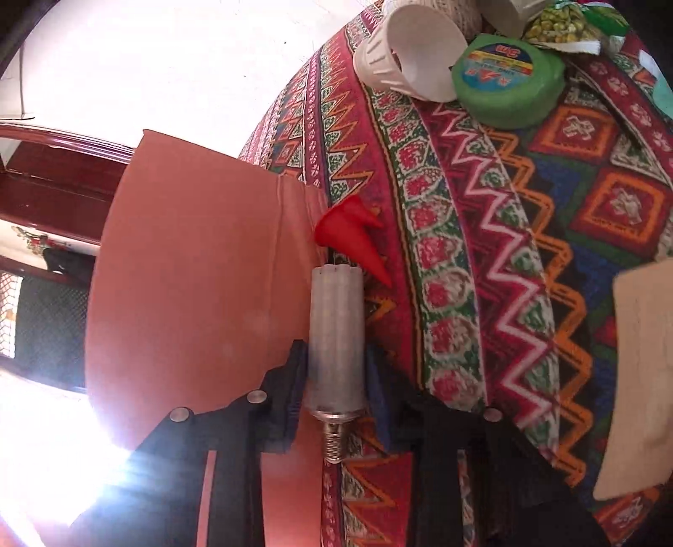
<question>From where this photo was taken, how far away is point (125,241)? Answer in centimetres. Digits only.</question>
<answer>8.2</answer>
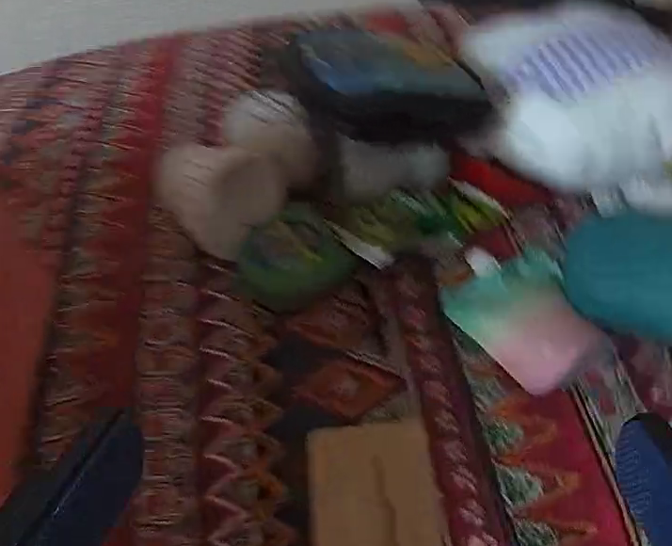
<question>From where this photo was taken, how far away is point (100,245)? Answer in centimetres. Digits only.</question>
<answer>31.5</answer>
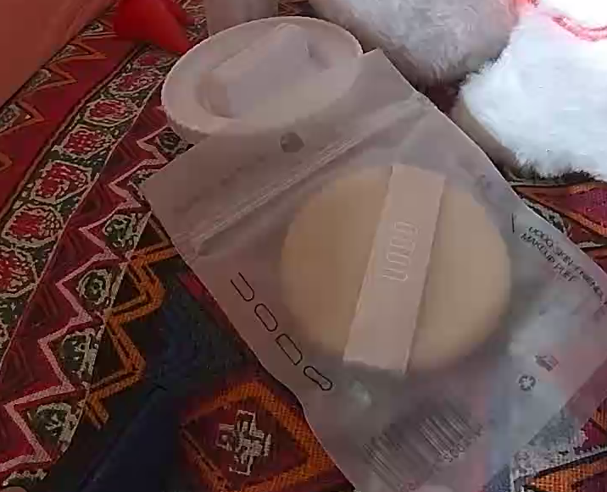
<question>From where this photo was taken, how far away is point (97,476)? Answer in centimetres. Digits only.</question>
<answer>7.0</answer>
